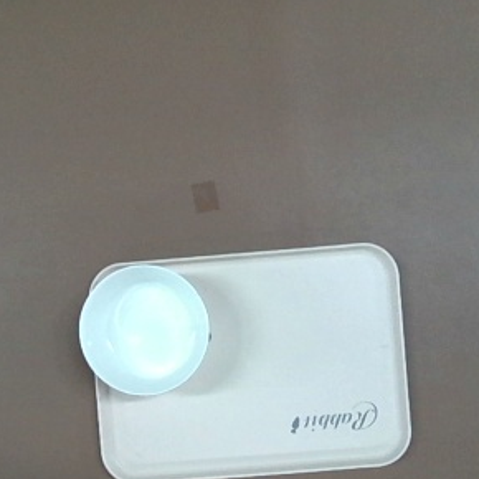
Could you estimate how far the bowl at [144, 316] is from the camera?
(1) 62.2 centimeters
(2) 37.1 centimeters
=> (1)
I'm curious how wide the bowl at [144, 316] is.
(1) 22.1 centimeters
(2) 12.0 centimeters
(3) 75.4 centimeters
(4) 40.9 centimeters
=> (2)
